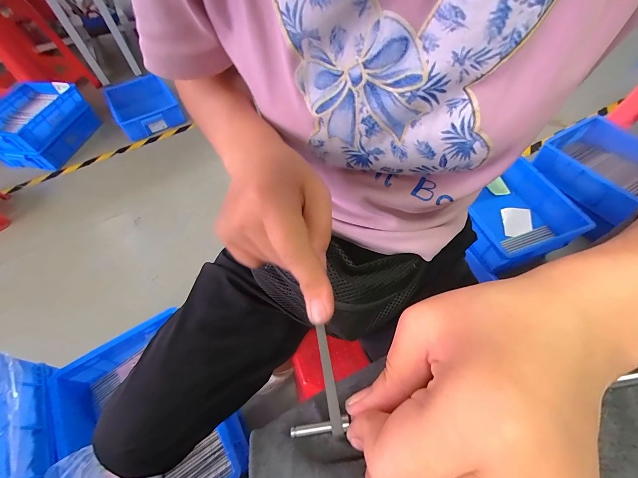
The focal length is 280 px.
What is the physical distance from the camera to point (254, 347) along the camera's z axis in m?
0.40

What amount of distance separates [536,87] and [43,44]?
2371mm

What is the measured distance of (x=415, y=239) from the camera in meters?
0.31

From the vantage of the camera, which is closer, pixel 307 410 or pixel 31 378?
pixel 307 410

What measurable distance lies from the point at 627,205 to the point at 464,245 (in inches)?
34.49

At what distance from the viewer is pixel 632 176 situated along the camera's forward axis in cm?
94.0

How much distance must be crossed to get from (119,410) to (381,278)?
1.136 feet

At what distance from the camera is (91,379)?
68.9cm

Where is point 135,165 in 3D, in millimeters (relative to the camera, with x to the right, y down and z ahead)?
(-836, -334, 1292)

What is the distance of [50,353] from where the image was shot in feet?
3.68

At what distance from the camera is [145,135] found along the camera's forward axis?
140.0 centimetres

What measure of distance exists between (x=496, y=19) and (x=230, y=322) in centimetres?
39.1

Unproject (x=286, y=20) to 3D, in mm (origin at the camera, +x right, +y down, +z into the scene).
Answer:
(-19, -129, 167)

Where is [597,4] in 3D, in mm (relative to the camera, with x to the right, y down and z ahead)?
(138, -116, 140)

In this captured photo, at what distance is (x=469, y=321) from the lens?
110 millimetres

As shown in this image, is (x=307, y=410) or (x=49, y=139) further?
(x=49, y=139)

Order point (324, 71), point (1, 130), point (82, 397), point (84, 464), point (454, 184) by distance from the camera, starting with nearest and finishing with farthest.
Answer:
point (324, 71) → point (454, 184) → point (84, 464) → point (82, 397) → point (1, 130)

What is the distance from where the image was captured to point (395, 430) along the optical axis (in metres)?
0.09

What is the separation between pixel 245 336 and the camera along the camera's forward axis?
38.9 centimetres

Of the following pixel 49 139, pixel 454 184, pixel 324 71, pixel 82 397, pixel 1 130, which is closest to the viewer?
pixel 324 71

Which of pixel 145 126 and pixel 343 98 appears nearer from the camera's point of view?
pixel 343 98

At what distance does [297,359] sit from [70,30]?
6.314 feet

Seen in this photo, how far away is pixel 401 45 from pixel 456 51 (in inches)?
1.25
